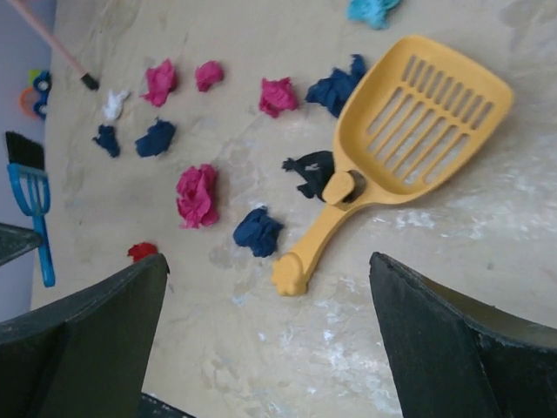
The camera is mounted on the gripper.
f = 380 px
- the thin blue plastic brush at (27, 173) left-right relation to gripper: left
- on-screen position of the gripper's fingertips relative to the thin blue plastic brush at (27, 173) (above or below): below
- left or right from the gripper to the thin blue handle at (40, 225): left
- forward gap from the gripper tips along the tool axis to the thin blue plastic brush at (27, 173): 193 mm
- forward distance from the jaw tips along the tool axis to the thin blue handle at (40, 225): 171 mm
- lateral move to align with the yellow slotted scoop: 125 mm to the right
